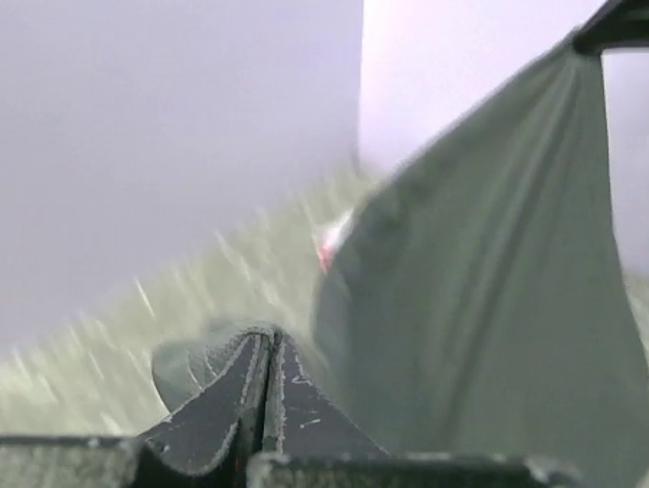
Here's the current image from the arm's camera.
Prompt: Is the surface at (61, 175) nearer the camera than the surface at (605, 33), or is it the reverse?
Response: surface at (605, 33)

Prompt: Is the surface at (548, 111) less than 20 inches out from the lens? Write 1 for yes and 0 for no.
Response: 1

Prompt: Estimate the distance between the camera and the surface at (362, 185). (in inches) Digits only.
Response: 39.9

